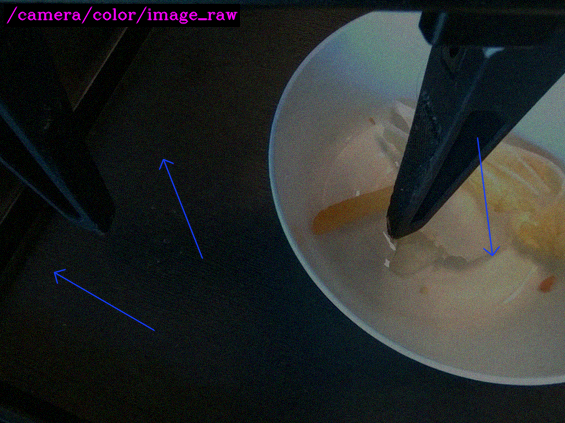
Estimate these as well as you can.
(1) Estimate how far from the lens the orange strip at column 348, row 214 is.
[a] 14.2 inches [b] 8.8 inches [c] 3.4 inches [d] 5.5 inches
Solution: d
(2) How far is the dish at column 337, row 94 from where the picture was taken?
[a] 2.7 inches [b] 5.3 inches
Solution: b
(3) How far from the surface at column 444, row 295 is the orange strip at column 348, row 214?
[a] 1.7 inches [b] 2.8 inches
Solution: a
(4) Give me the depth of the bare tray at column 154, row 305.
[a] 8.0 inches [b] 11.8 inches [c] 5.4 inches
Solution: c
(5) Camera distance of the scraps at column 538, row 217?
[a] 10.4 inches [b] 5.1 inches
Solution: b
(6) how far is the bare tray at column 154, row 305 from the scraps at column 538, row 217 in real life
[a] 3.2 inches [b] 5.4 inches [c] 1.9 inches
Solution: b
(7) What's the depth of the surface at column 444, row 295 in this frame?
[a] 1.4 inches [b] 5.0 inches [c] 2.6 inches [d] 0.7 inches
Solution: b
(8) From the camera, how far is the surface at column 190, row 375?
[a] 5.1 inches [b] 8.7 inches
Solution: a
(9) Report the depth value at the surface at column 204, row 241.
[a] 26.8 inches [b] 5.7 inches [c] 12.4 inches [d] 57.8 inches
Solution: b
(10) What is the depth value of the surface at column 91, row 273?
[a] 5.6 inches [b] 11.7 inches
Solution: a
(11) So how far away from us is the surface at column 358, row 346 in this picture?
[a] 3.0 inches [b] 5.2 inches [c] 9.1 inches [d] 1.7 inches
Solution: b
